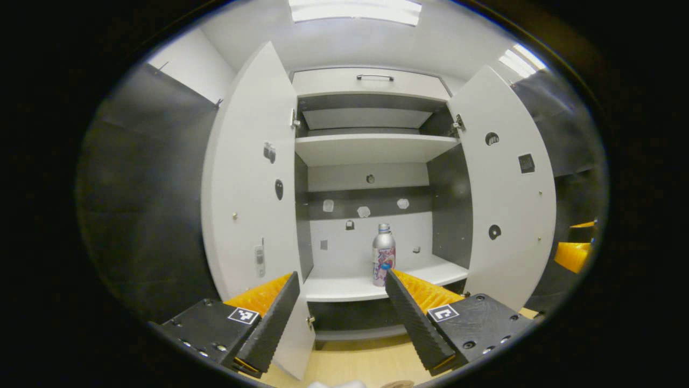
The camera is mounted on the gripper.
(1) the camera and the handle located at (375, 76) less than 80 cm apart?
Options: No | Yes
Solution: Yes
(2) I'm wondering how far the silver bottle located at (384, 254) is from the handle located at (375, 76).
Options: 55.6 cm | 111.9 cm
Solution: 55.6 cm
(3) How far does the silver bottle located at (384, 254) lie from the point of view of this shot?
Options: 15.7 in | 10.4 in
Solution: 15.7 in
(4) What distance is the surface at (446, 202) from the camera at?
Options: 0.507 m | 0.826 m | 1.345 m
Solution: 0.507 m
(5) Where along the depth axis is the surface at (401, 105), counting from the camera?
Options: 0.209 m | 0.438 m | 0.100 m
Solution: 0.438 m
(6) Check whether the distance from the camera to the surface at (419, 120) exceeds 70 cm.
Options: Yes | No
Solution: No
